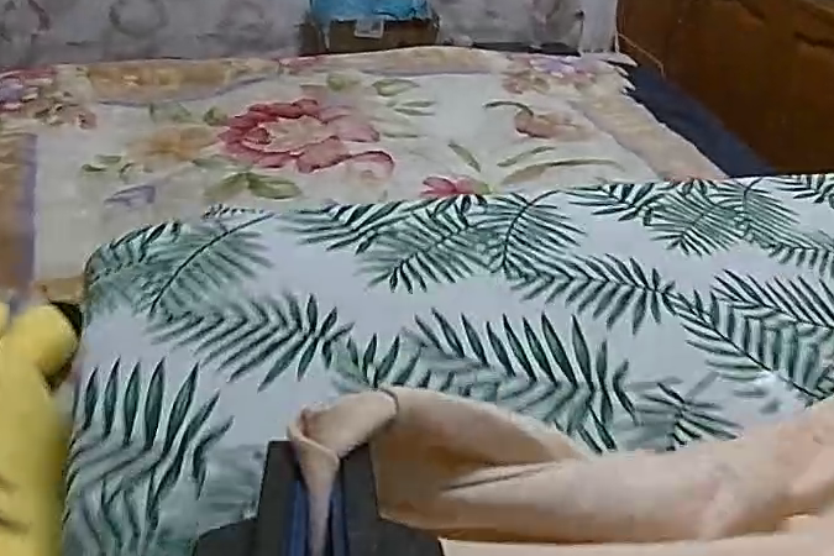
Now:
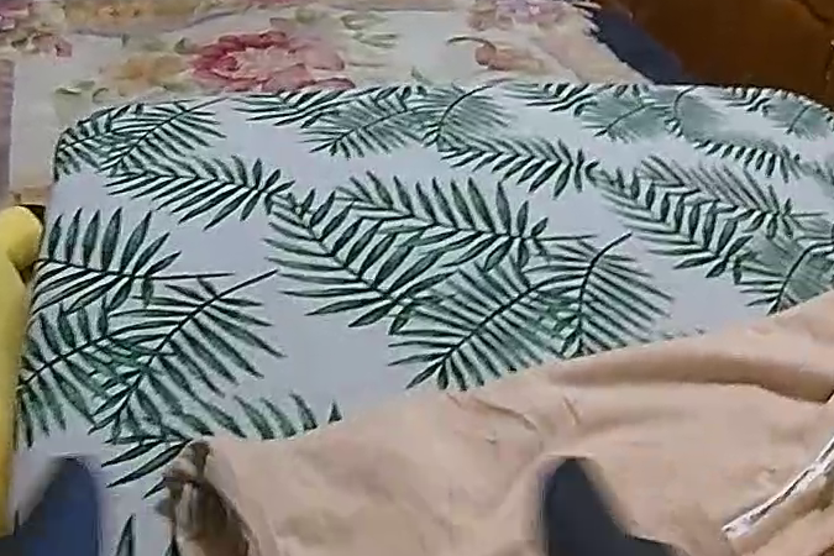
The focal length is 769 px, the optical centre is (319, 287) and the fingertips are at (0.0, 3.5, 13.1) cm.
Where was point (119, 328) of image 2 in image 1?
[170, 520]
